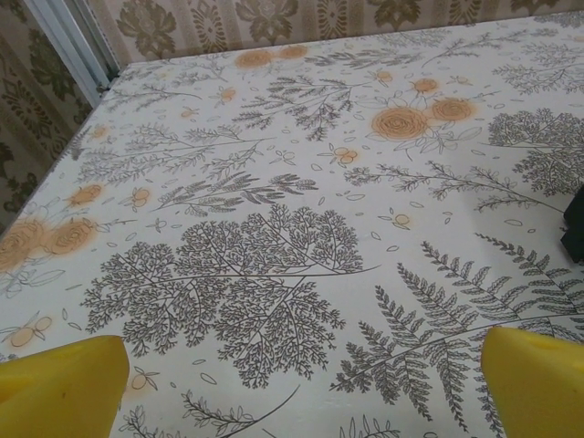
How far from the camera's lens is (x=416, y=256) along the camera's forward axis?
0.187m

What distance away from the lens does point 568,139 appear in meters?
0.228

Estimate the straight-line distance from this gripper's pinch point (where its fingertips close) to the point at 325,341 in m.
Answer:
0.075

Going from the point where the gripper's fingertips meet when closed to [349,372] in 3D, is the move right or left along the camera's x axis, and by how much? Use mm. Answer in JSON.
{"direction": "right", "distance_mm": 22}

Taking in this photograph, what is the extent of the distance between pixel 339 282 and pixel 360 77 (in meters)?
0.207

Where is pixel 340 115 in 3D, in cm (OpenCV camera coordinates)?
(3.6, -8.2, 27.8)

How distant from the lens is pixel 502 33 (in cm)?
32.9

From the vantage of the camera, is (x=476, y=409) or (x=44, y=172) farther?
(x=44, y=172)

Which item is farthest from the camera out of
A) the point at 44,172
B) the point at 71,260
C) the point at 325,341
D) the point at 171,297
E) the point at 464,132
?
the point at 44,172

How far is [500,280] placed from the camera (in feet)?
0.564

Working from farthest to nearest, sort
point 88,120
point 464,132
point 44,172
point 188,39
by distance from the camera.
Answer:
point 188,39, point 44,172, point 88,120, point 464,132

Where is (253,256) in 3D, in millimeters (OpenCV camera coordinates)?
(-24, 21, 202)

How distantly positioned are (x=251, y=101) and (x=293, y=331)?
213 millimetres

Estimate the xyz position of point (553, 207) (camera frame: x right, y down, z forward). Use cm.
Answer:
(14.3, -0.7, 19.5)

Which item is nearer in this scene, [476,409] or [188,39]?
[476,409]

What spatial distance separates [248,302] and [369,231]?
0.077 metres

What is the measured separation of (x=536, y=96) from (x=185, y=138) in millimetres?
271

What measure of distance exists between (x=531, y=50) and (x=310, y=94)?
0.194 metres

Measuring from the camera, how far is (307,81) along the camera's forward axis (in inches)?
12.54

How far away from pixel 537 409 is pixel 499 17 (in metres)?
0.439

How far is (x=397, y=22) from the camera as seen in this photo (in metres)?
0.394

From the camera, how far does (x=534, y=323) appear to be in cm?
15.7

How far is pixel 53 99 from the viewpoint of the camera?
38.5cm

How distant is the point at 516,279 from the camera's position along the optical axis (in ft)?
0.562

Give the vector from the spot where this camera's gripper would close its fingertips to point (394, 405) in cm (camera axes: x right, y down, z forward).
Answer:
(3.9, 4.1, 5.0)

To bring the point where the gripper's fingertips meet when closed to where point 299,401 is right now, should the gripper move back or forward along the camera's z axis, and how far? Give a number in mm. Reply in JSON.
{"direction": "forward", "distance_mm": 56}
